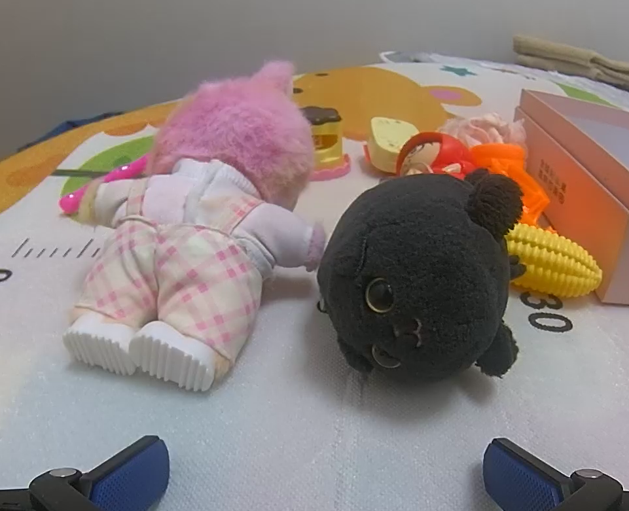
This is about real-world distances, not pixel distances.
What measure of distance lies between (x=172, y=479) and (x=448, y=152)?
21.2 cm

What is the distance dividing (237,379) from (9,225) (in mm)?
220

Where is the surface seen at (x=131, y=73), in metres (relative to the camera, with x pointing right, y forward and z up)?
(-0.486, 1.192, 0.503)

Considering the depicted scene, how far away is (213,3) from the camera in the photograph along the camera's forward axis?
1.121m

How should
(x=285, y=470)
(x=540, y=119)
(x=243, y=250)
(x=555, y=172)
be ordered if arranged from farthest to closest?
(x=540, y=119) > (x=555, y=172) > (x=243, y=250) > (x=285, y=470)

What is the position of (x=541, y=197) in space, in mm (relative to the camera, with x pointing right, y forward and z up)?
(136, 273, 39)

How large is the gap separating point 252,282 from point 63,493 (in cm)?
11.6

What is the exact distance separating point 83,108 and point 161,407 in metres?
1.299

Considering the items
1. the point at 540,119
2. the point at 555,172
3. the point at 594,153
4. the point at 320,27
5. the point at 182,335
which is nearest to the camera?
the point at 182,335

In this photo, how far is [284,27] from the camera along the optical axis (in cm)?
117.2

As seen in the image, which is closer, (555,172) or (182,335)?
(182,335)

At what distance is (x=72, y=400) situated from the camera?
166 millimetres

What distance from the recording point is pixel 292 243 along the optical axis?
202 mm

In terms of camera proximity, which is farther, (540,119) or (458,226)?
(540,119)

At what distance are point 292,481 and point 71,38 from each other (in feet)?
4.422

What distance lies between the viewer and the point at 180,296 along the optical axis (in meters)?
0.172

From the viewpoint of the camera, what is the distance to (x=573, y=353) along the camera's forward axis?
18.9cm

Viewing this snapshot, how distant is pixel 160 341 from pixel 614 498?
14.4 centimetres

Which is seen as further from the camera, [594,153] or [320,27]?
[320,27]

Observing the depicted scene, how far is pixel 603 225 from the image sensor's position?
0.715ft

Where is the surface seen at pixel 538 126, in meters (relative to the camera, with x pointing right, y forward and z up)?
(0.150, 0.301, 0.092)

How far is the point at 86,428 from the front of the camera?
15.4cm

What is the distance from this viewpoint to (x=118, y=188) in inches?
8.00
